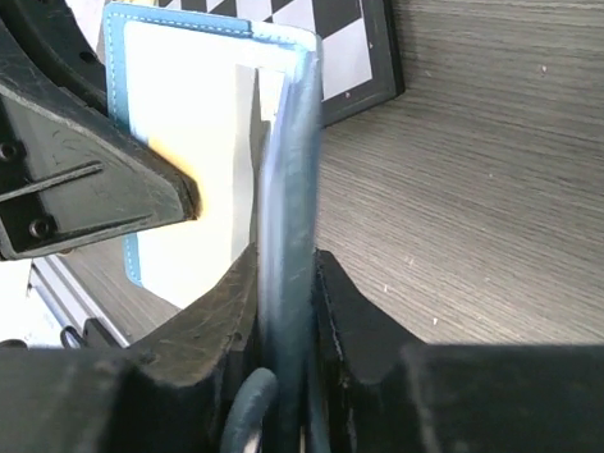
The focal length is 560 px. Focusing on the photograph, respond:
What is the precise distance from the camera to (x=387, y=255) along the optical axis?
1.006 ft

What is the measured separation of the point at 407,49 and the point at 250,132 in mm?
181

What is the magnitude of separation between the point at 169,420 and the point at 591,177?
0.743 feet

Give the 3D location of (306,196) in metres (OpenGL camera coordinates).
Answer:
(0.001, 0.005, -0.093)

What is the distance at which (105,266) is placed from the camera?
0.575 meters

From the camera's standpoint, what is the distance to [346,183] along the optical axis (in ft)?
1.079

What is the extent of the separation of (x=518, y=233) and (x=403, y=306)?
0.246 feet

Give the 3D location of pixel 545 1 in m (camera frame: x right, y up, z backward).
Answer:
(0.109, 0.101, -0.242)

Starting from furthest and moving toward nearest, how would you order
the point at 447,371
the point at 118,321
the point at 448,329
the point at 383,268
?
1. the point at 118,321
2. the point at 383,268
3. the point at 448,329
4. the point at 447,371

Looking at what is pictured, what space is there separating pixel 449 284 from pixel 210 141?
0.166 m

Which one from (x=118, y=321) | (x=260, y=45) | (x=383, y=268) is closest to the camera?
(x=260, y=45)

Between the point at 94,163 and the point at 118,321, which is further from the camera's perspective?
the point at 118,321

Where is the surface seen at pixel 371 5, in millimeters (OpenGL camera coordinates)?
(37, 118, -289)

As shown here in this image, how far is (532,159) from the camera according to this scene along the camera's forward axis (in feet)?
0.809

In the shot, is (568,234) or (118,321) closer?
(568,234)

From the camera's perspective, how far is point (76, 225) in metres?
0.193

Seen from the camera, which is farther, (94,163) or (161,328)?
(94,163)

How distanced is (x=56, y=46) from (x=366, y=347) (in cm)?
17.1

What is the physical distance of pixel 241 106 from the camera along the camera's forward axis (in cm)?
14.4

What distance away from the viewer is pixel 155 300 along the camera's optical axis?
49.8cm

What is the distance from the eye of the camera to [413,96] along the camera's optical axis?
11.58 inches

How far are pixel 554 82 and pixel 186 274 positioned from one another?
0.178 meters

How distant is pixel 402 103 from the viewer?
300mm
